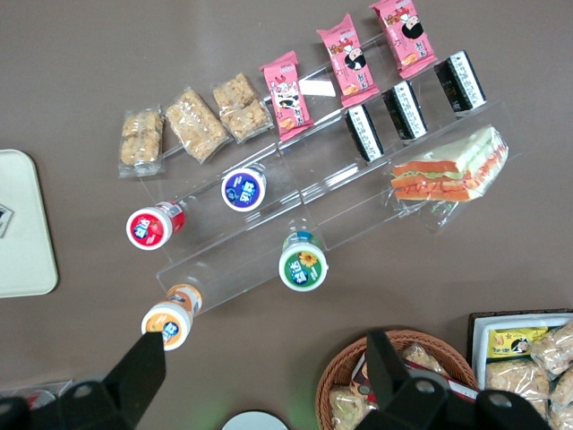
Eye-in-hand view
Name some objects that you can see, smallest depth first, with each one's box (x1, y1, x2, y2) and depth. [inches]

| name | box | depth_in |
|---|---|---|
| wrapped sandwich | [391, 125, 508, 202] | 13.7 |
| pink snack packet | [370, 0, 437, 79] | 19.9 |
| pink snack packet | [317, 13, 380, 108] | 20.1 |
| pink snack packet | [260, 51, 314, 141] | 20.6 |
| yellow snack packet | [487, 327, 549, 359] | 23.8 |
| clear acrylic display stand | [141, 36, 514, 313] | 23.9 |
| brown wicker basket | [315, 330, 477, 430] | 24.8 |
| white plastic tray | [0, 150, 58, 297] | 24.9 |

